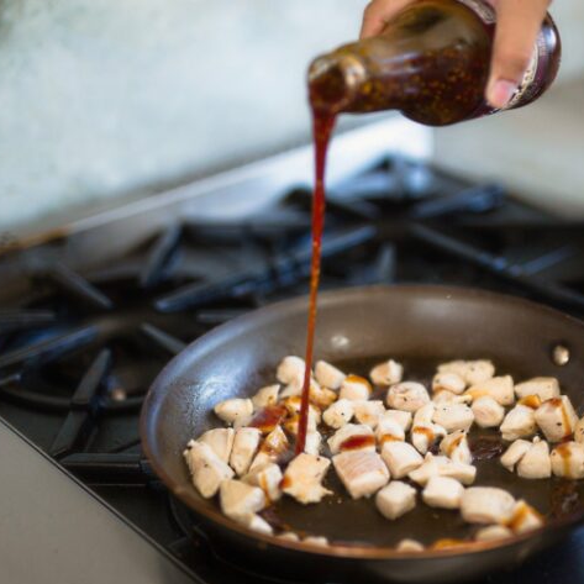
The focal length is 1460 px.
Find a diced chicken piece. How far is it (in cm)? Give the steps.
Position in the image: (443, 471)
Opposite edges: (411, 472), (475, 472)
Size in pixels = 475 - 411 = 64 px
Physical size ~ 3.4 cm
Distance from the camera = focal length * physical size / size in pixels = 1460 * 3.4 / 64 = 77.6 cm
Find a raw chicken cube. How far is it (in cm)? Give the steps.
Position in the image: (361, 472)
Opposite edges: (332, 458), (385, 484)
Size in pixels = sqrt((385 - 332)**2 + (484 - 458)**2) = 59 px
Physical size ~ 3.1 cm
Distance from the camera = focal length * physical size / size in pixels = 1460 * 3.1 / 59 = 76.7 cm
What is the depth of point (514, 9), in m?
0.735
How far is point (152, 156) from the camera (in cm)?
110.5
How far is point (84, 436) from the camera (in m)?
0.820
